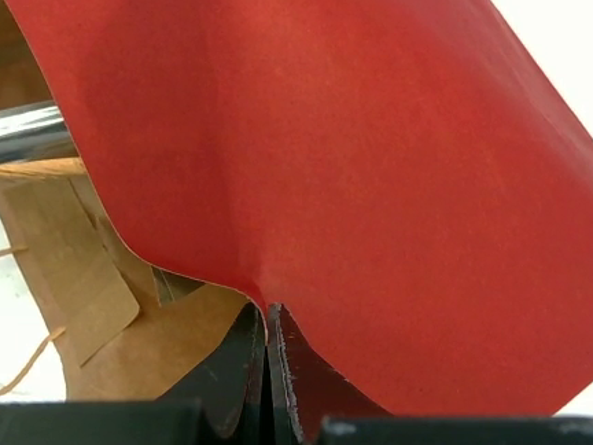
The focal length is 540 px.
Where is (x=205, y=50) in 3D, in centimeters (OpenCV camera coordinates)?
(-2.7, -5.0, 15.6)

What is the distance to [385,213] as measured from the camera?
171 millimetres

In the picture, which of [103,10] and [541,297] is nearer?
[103,10]

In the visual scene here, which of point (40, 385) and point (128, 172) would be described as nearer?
point (128, 172)

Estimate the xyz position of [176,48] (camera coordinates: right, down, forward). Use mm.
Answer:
(-34, -48, 150)

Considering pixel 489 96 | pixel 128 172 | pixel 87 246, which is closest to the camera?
pixel 128 172

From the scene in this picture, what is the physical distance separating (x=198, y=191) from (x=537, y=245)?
0.390ft

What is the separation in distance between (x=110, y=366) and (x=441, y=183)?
174mm

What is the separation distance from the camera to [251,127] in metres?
0.16

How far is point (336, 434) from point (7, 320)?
365 mm

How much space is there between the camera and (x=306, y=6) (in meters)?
0.17

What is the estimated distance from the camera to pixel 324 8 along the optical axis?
0.18 m

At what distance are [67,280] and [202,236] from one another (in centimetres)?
19.6

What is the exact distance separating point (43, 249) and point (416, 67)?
25.1 cm

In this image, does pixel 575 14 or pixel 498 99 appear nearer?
pixel 498 99

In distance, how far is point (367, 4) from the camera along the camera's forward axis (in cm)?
18.9

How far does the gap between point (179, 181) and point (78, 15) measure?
0.05 metres

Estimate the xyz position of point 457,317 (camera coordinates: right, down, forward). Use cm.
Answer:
(5.1, 3.0, 17.3)

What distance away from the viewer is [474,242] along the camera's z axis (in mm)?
180

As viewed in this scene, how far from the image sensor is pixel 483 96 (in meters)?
0.20

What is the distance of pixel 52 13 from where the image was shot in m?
0.13

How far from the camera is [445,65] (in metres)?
0.20

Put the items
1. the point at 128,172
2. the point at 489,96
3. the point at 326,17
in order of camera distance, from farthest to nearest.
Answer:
the point at 489,96, the point at 326,17, the point at 128,172
